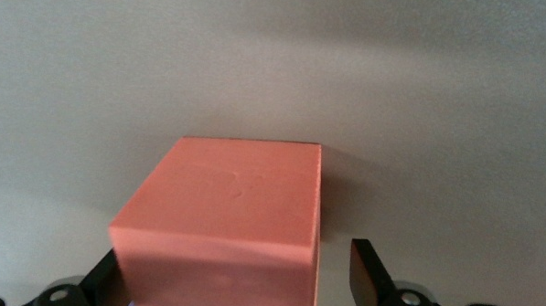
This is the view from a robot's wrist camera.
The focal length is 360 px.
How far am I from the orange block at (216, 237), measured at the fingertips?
70 mm in a straight line.
